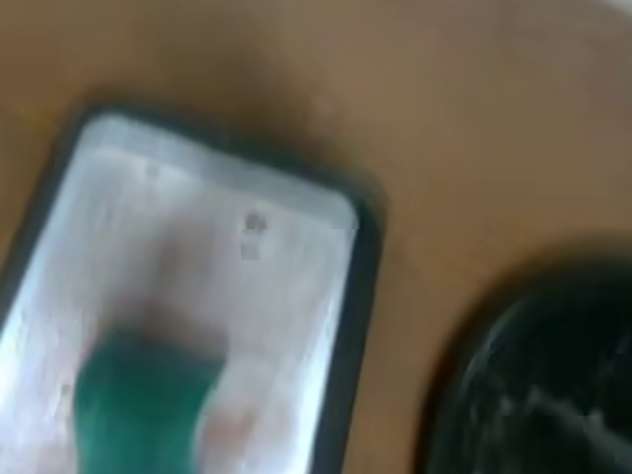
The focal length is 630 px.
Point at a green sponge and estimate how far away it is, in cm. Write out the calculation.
Pixel: (144, 383)
Endpoints: (76, 440), (193, 456)
Apparent size = √((193 - 76)² + (456 - 440)²) = 118 px
Real size ≈ 5.7 cm
Distance from the camera = focal length · real size / apparent size = 630 · 5.7 / 118 = 30.4 cm
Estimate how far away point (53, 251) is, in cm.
33.8
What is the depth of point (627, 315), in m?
0.421
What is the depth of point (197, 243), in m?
0.361
